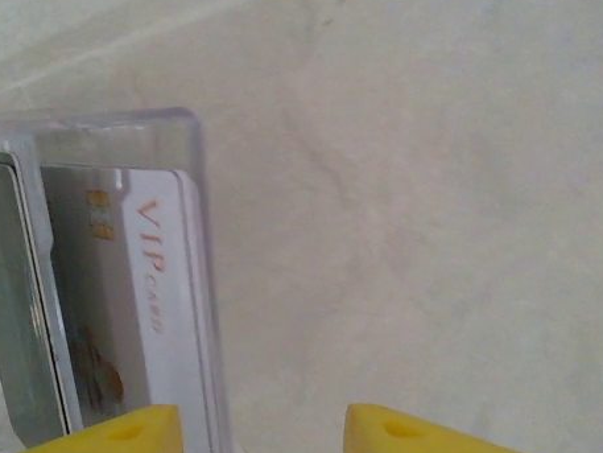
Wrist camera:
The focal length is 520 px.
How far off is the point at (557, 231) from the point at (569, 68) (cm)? Estimated: 6.5cm.
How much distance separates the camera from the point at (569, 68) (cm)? 20.8cm.
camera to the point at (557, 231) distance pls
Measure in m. About 0.224m from the camera.
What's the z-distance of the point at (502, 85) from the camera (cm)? It's 19.9cm away.
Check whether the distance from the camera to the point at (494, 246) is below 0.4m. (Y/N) Y.
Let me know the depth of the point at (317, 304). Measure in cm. The point at (317, 304) sits about 19.0cm away.
